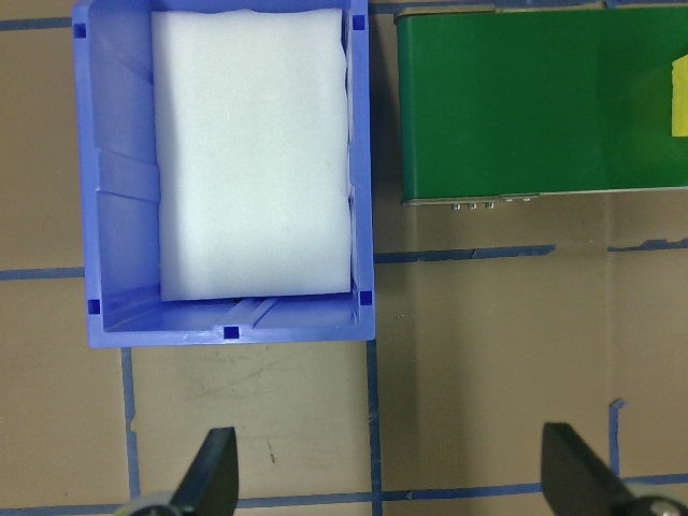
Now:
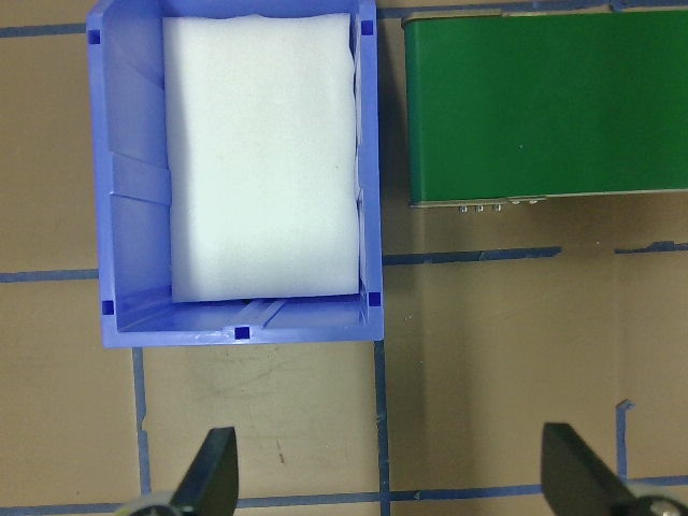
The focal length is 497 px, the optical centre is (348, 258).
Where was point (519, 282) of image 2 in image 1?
[512, 280]
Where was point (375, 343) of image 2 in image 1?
[367, 342]
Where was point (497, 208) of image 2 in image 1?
[490, 205]
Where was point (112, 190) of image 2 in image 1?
[98, 187]
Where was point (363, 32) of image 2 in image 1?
[355, 27]
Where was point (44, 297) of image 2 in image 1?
[31, 296]
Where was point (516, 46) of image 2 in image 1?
[509, 43]
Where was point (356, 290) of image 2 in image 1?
[348, 289]
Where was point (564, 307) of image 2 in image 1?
[557, 306]
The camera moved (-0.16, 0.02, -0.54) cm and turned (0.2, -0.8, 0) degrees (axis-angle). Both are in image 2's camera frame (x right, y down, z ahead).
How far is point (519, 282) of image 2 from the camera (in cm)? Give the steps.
Same point in image 1: (512, 280)
Lens distortion: small
With the camera's turn undone = (512, 280) rotated by (-0.2, 0.8, 0) degrees = (520, 282)
Shift in x = 520 − 519 = 1 px, too small to triangulate
Depth by eye ≈ 53.4 cm
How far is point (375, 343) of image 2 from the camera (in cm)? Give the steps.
Same point in image 1: (367, 342)
Lens distortion: small
With the camera's turn undone = (367, 342) rotated by (-0.2, 0.8, 0) degrees = (374, 344)
Shift in x = 374 − 375 = -1 px, too small to triangulate
Depth by eye ≈ 54.2 cm
